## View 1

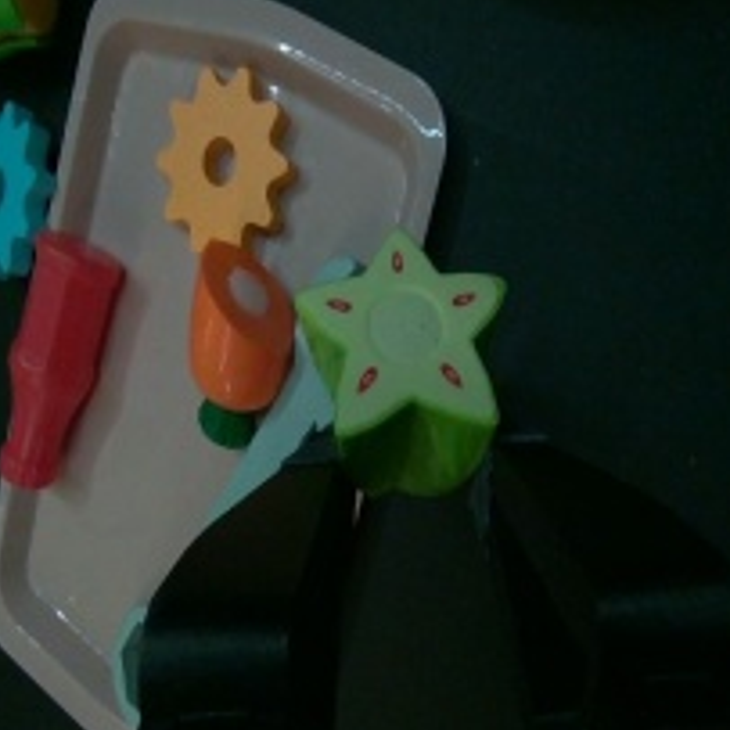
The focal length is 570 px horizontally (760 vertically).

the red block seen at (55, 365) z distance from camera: 203 mm.
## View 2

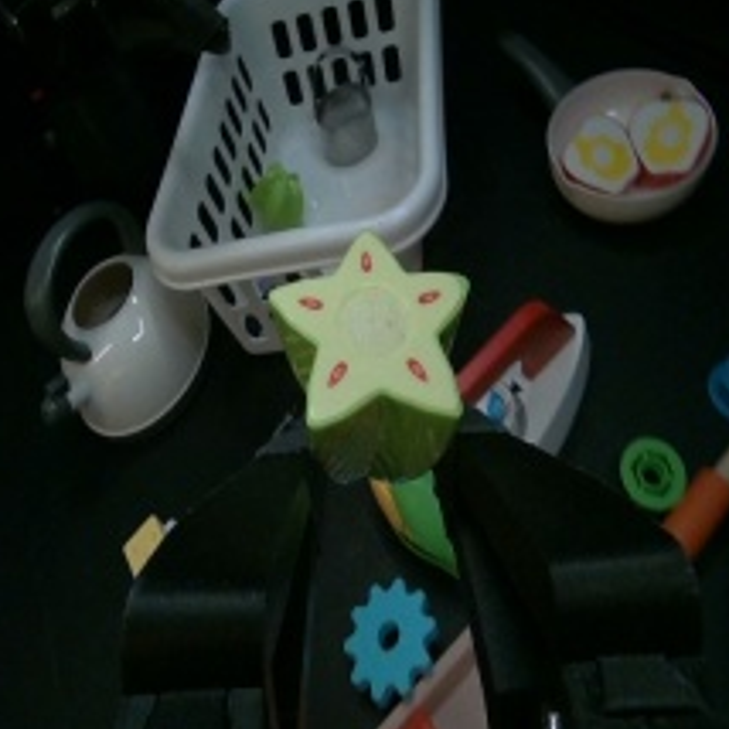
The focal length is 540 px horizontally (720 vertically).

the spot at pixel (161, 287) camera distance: 411 mm.
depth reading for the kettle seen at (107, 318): 419 mm.
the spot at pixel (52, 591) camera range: 372 mm.
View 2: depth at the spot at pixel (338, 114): 493 mm.
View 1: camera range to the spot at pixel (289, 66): 182 mm.
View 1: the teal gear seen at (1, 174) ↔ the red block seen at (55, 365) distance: 68 mm.
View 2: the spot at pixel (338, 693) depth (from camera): 297 mm.
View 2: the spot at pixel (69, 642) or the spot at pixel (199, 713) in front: The spot at pixel (199, 713).
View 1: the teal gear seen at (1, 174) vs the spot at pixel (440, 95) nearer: The spot at pixel (440, 95).
